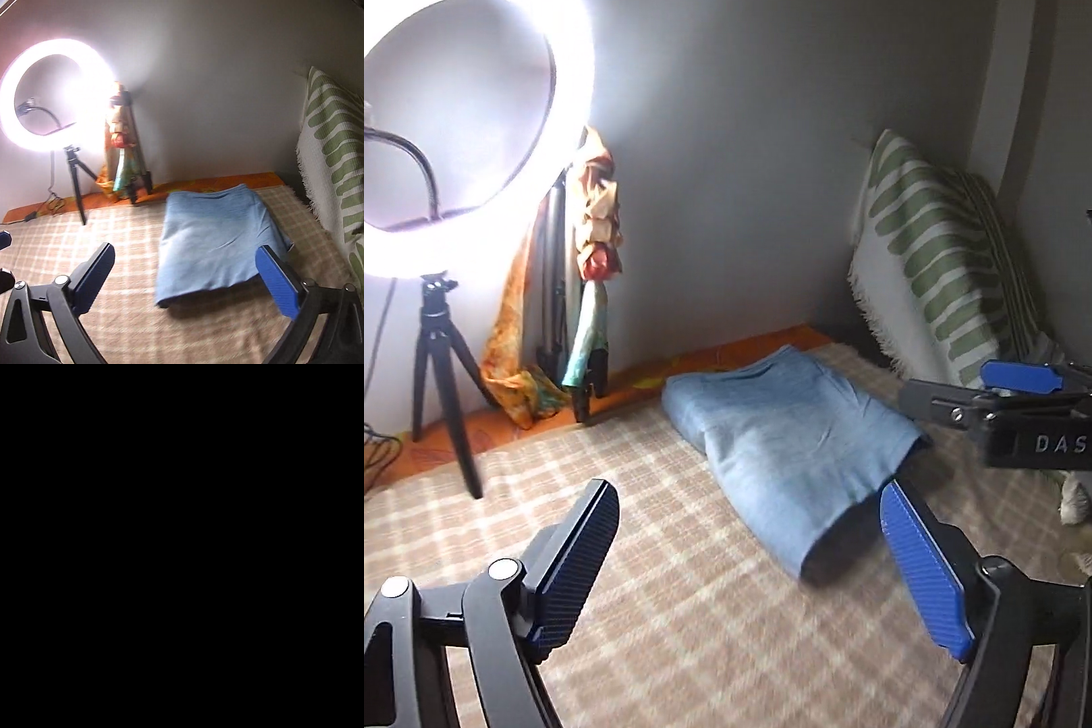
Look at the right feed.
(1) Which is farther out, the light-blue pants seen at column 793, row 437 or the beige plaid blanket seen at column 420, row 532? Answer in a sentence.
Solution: Of the light-blue pants seen at column 793, row 437 and the beige plaid blanket seen at column 420, row 532, the one sitting further away is the light-blue pants.
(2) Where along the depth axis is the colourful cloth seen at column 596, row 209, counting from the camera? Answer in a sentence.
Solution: From the lens, the colourful cloth seen at column 596, row 209 is about 314 mm away.
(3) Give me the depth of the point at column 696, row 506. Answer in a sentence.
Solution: The point at column 696, row 506 sits 363 mm from the camera.
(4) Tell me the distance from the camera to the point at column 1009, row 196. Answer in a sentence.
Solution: Measured from the camera, the point at column 1009, row 196 is 947 mm away.
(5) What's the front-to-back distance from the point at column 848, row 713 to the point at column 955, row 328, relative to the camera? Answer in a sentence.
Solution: Along the optical axis, the point at column 955, row 328 is offset behind the point at column 848, row 713 by 410 mm.
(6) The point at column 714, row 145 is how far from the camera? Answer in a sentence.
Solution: Judging by eye, the point at column 714, row 145 is 443 mm from the camera.
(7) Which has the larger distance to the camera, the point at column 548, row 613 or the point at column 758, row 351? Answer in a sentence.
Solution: Between the point at column 548, row 613 and the point at column 758, row 351, the object deeper in the scene is the point at column 758, row 351.
